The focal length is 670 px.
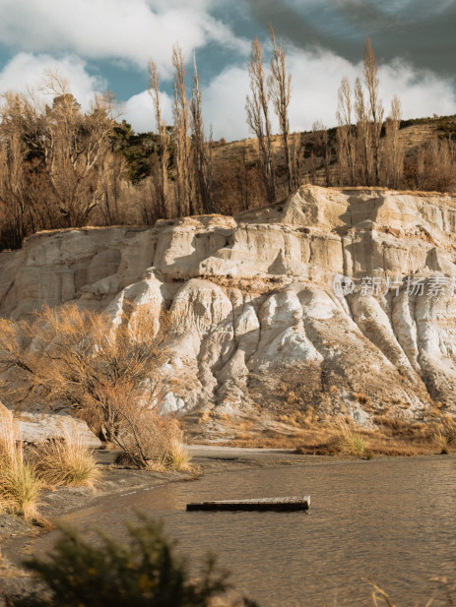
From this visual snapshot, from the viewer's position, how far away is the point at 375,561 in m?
8.58

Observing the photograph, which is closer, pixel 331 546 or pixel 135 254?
pixel 331 546

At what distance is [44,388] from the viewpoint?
22387 mm

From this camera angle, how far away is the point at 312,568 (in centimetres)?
830

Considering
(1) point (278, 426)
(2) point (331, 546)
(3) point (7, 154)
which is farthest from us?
(3) point (7, 154)

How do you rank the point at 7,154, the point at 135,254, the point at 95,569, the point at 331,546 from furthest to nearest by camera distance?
1. the point at 7,154
2. the point at 135,254
3. the point at 331,546
4. the point at 95,569

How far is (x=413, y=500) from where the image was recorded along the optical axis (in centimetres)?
1320

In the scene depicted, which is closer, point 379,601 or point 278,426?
point 379,601

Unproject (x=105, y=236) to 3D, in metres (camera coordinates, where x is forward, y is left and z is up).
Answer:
(39.71, 7.31, 4.01)

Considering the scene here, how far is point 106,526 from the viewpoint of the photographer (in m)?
10.8

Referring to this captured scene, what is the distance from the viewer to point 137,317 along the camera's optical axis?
29362 millimetres

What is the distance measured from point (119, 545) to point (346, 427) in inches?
905

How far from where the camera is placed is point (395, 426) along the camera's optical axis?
26.7 meters

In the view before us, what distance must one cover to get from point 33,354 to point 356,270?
18293 millimetres

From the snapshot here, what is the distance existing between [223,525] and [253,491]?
4031 millimetres

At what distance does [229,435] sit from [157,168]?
22496 mm

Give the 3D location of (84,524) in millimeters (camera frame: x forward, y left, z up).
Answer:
(10907, 2340, -3600)

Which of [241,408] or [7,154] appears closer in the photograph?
[241,408]

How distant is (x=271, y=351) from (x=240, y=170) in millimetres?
33524

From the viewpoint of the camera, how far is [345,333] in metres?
31.3

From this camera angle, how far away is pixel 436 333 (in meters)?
32.3

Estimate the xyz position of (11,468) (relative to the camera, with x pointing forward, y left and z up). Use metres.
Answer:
(11.82, 3.84, -2.93)

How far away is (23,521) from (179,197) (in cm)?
3251
